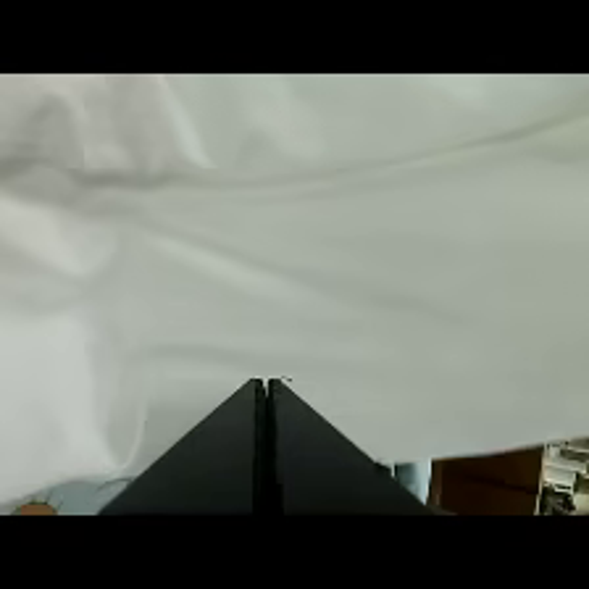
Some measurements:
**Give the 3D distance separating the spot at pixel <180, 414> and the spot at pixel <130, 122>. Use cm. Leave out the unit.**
14.9

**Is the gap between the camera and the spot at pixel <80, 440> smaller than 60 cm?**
Yep

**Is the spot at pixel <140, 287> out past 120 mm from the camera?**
Yep

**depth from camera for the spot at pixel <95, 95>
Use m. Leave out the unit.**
0.251

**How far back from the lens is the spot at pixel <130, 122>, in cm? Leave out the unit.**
27.1

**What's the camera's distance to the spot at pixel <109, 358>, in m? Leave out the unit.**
0.279

